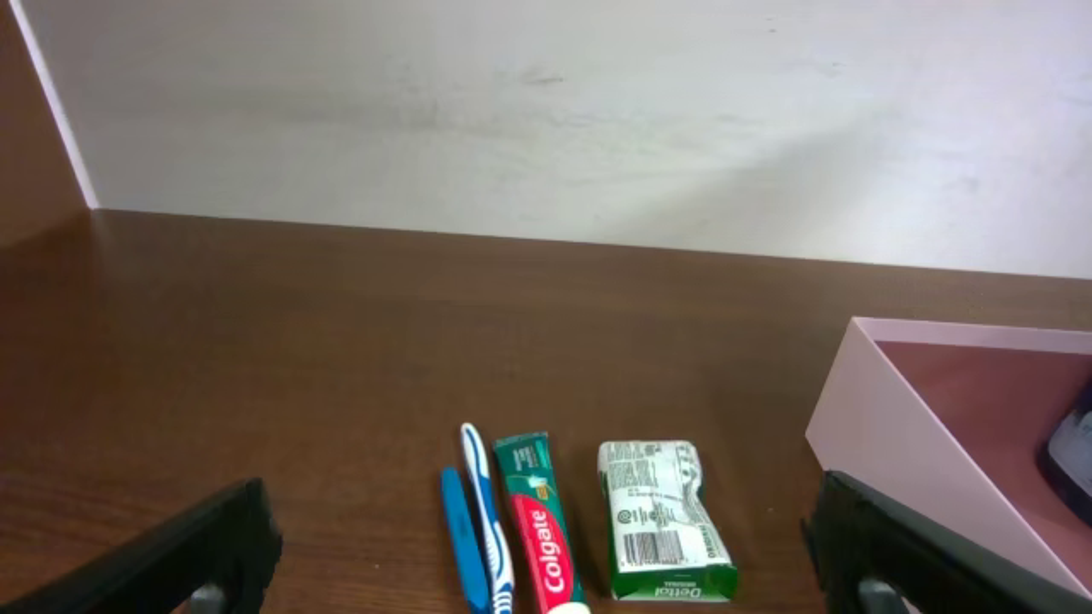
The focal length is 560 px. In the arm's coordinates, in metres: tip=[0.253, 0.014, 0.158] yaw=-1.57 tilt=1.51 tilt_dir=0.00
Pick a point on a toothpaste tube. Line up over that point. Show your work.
Toothpaste tube: pixel (521, 451)
Going straight down, the gripper lands: below the picture
Offset right in the picture ≈ -0.007 m
Offset up in the picture ≈ 0.177 m
Picture right, in the arm's axes = (cos(yaw), sin(yaw)) = (cos(-1.57), sin(-1.57)) = (0.001, -1.000)
Picture up, in the arm's axes = (-sin(yaw), cos(yaw)) = (1.000, 0.001)
Move = offset right × picture right + offset up × picture up = -0.007 × (0.001, -1.000) + 0.177 × (1.000, 0.001) = (0.177, 0.007) m
New position = tip + move = (0.253, 0.014) + (0.177, 0.007) = (0.430, 0.021) m
Distance to move = √(0.177² + 0.007²) = 0.177 m
Lined up before moving (within 0.02 m)? 0.177 ≥ 0.02, so no
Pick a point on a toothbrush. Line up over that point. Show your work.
Toothbrush: pixel (499, 560)
Going straight down, the gripper lands: below the picture
Offset right in the picture ≈ -0.014 m
Offset up in the picture ≈ 0.102 m
Picture right, in the arm's axes = (cos(yaw), sin(yaw)) = (cos(-1.57), sin(-1.57)) = (0.001, -1.000)
Picture up, in the arm's axes = (-sin(yaw), cos(yaw)) = (1.000, 0.001)
Move = offset right × picture right + offset up × picture up = -0.014 × (0.001, -1.000) + 0.102 × (1.000, 0.001) = (0.102, 0.014) m
New position = tip + move = (0.253, 0.014) + (0.102, 0.014) = (0.355, 0.028) m
Distance to move = √(0.102² + 0.014²) = 0.103 m
Lined up before moving (within 0.02 m)? 0.103 ≥ 0.02, so no
